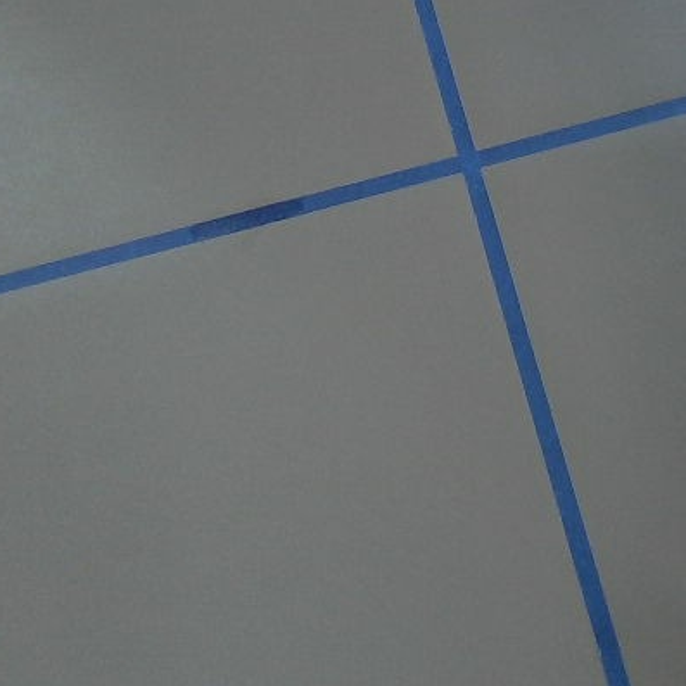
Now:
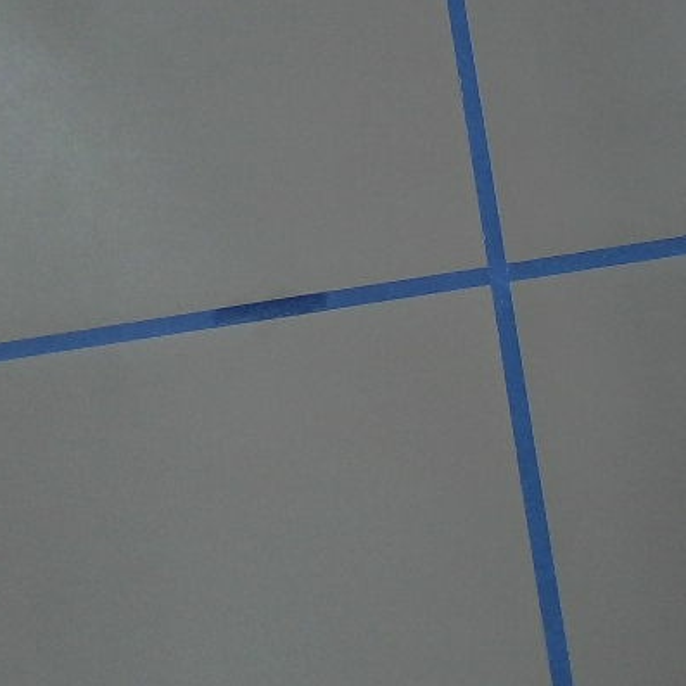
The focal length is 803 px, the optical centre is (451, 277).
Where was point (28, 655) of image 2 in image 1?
[29, 591]
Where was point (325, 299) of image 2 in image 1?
[301, 204]
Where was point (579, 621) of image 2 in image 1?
[586, 477]
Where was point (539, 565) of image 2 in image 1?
[541, 430]
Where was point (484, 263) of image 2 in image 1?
[454, 153]
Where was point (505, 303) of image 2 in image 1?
[479, 187]
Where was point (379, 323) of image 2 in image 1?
[357, 221]
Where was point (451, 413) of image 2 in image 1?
[438, 297]
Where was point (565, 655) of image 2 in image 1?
[576, 512]
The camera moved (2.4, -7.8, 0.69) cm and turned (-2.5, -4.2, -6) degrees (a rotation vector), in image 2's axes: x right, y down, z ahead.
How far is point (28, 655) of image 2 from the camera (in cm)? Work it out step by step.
Same point in image 1: (29, 591)
Lens distortion: small
With the camera's turn undone = (29, 591) rotated by (2.5, 4.2, 6) degrees = (80, 501)
Shift in y = 501 - 655 = -154 px
Pixels from centre = 501 - 277 = 224 px
Depth = (focal length * move down - pixels from centre * move ahead) / shift = (803 * (-7.8) - 224 * 0.69) / (-154) = (-6263.4 - 154.56) / (-154) = -6417.96 / (-154) = 41.7 cm
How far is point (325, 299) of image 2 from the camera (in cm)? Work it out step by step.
Same point in image 1: (301, 204)
Lens distortion: small
With the camera's turn undone = (301, 204) rotated by (2.5, 4.2, 6) degrees = (371, 157)
Shift in y = 157 - 299 = -142 px
Pixels from centre = 157 - 277 = -120 px
Depth = (focal length * move down - pixels from centre * move ahead) / shift = (803 * (-7.8) - (-120) * 0.69) / (-142) = (-6263.4 - (-82.8)) / (-142) = -6180.6 / (-142) = 43.5 cm
